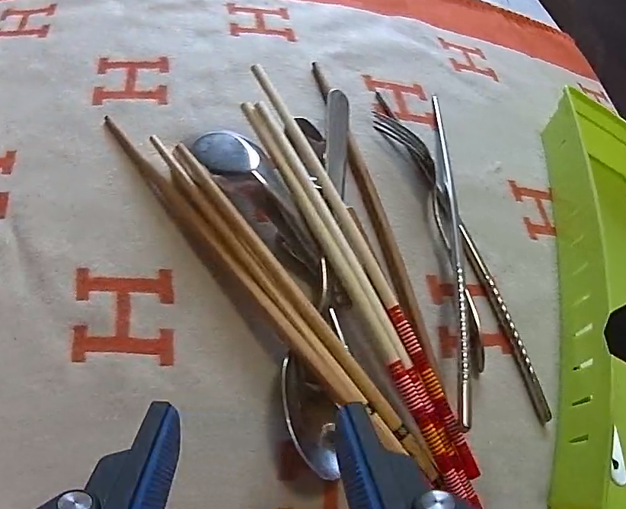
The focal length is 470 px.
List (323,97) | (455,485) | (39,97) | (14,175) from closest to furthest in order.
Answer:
(455,485) < (14,175) < (39,97) < (323,97)

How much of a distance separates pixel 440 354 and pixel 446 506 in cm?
15.5

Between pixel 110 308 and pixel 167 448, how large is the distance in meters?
0.11

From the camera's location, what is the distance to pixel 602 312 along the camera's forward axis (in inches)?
8.58

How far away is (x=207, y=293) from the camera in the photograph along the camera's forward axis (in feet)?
0.69

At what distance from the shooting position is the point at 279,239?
9.00 inches

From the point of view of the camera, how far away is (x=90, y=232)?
207 millimetres

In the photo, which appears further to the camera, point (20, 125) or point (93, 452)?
point (20, 125)

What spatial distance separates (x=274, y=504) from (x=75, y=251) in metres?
0.15

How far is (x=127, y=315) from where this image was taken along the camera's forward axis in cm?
19.4

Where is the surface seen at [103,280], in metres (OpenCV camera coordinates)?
(-0.095, 0.011, 0.198)

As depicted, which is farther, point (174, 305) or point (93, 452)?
point (174, 305)

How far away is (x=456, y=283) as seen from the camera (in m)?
0.23

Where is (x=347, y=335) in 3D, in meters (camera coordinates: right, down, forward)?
(0.017, 0.038, 0.218)

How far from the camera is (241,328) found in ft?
0.67

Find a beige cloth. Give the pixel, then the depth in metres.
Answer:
(5, 303), 0.180 metres

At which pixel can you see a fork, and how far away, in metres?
(413, 143), 0.278 metres

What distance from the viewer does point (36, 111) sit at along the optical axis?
9.05 inches

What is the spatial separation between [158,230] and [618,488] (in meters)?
0.30

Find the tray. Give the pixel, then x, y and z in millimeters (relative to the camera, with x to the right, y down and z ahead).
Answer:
(576, 235), at (167, -15, 262)
